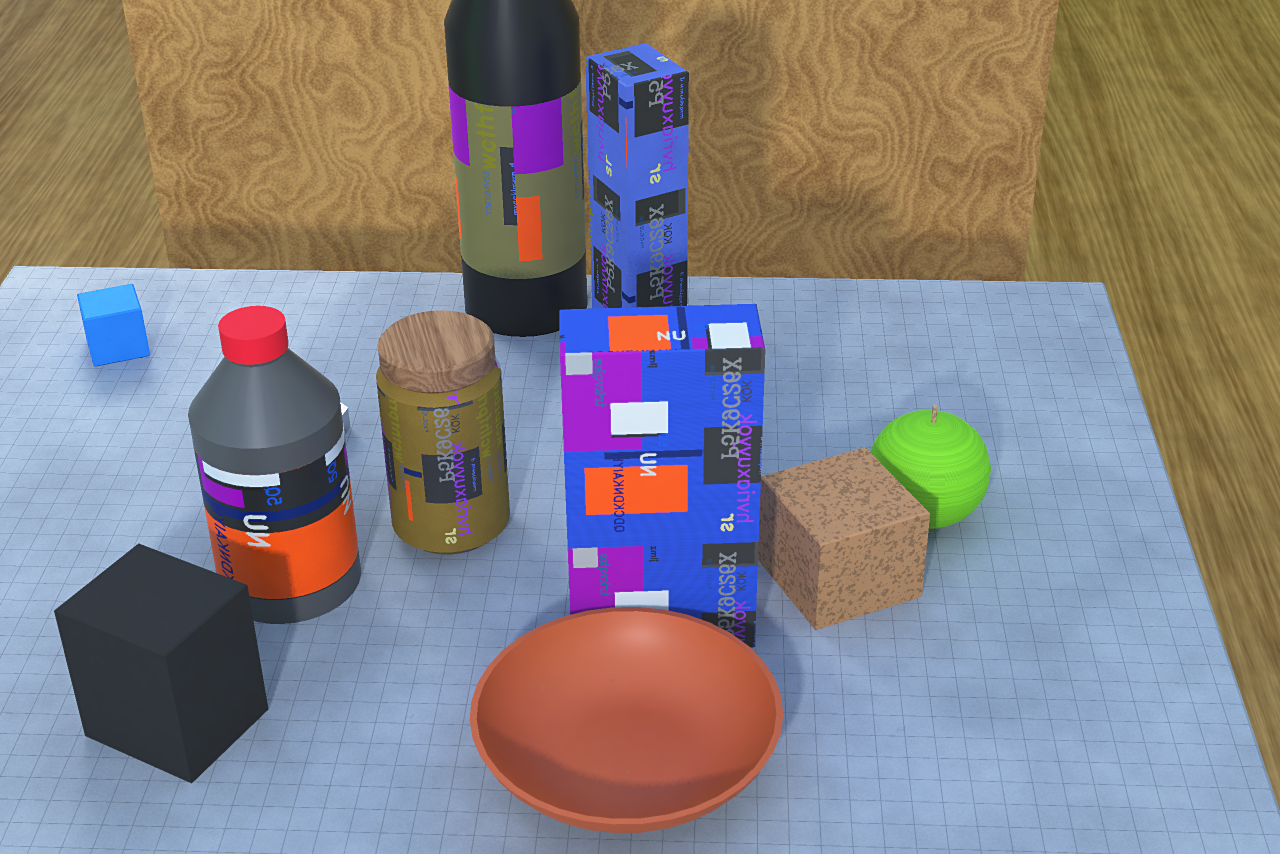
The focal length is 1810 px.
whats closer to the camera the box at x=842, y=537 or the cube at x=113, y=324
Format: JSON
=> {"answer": "box"}
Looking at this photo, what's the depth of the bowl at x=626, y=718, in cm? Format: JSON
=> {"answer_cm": 81.0}
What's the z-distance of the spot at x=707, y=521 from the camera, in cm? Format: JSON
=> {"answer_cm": 81.0}
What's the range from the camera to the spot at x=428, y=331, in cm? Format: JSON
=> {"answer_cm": 87.6}
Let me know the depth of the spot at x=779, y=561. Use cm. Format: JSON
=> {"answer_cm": 88.3}
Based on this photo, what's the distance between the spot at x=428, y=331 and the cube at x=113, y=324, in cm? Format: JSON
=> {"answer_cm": 27.2}
